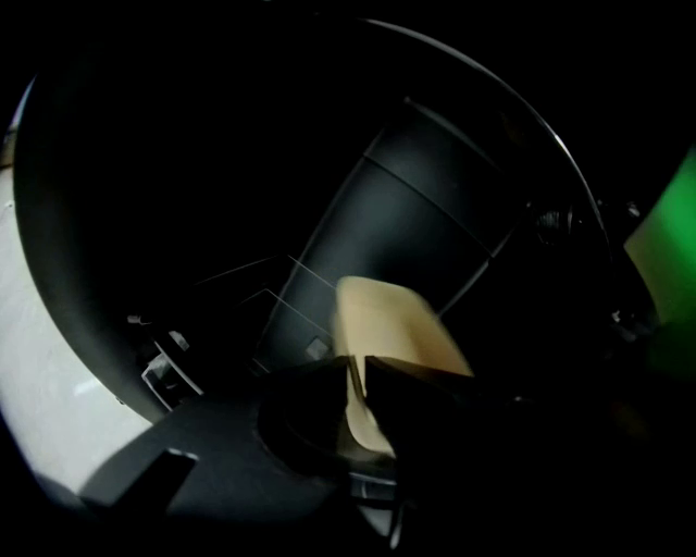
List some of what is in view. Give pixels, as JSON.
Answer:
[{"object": "yellow container", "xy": [387, 316]}]

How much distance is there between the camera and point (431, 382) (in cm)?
6.1
